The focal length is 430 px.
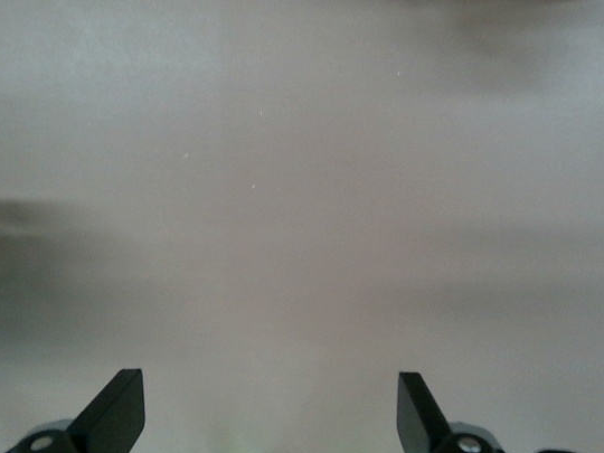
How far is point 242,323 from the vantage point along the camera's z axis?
612 millimetres

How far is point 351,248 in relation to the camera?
22.67 inches

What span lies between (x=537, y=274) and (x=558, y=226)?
6.9cm

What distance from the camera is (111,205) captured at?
580mm

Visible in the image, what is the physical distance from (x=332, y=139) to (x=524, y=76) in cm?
23.9

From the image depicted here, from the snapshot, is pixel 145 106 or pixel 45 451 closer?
pixel 45 451

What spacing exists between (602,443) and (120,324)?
723mm

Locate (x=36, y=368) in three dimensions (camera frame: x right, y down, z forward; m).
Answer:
(-0.401, 0.215, 0.650)

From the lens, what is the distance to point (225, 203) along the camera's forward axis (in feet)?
1.871

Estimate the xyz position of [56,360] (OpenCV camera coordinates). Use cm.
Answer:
(-36.8, 20.1, 64.5)

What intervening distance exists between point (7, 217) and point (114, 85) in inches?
9.55

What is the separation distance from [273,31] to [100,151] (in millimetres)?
270

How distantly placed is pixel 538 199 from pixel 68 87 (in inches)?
24.14

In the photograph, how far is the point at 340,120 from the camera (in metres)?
0.536

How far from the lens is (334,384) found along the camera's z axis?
2.060 feet

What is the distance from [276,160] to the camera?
1.814ft

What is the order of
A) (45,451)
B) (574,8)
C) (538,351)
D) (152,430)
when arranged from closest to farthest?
1. (45,451)
2. (574,8)
3. (538,351)
4. (152,430)

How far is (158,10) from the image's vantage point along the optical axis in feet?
1.695

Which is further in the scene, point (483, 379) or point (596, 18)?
point (483, 379)

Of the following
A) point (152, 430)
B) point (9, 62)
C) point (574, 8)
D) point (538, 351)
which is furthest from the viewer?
point (152, 430)

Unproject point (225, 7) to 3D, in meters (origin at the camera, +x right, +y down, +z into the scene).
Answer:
(-0.091, -0.261, 0.511)

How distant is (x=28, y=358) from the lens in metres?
0.646

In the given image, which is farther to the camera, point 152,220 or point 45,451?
point 152,220
